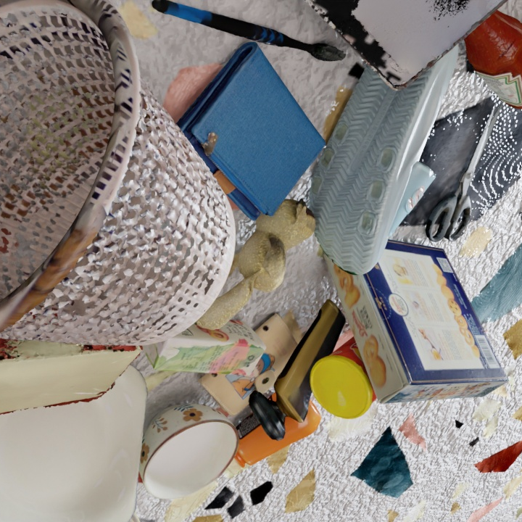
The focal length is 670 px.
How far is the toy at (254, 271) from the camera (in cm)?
64.2
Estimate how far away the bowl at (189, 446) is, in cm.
73.1
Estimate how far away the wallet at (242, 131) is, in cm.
58.1
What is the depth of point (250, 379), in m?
0.747
